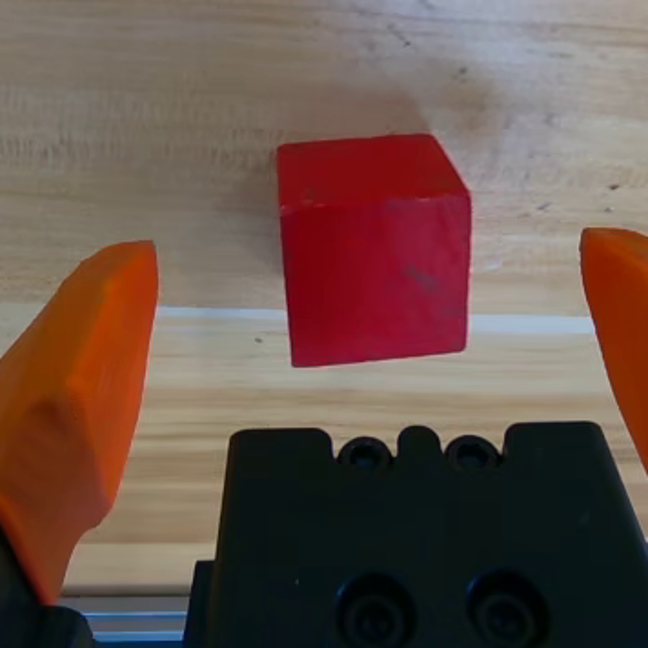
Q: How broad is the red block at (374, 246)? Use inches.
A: 1.6 inches
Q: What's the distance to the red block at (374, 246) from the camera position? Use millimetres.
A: 149 millimetres
